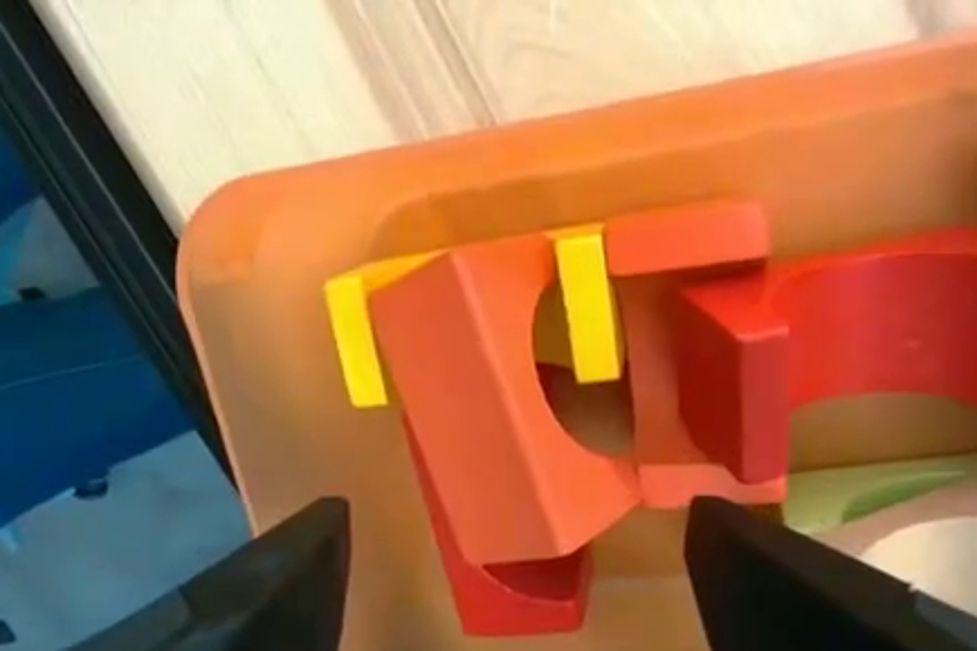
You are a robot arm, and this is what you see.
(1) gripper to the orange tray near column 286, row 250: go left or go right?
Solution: left
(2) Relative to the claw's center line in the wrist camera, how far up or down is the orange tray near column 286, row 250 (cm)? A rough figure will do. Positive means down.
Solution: -3
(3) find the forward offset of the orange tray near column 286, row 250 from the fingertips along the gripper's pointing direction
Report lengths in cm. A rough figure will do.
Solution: 5
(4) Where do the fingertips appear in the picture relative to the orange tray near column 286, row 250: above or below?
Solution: below
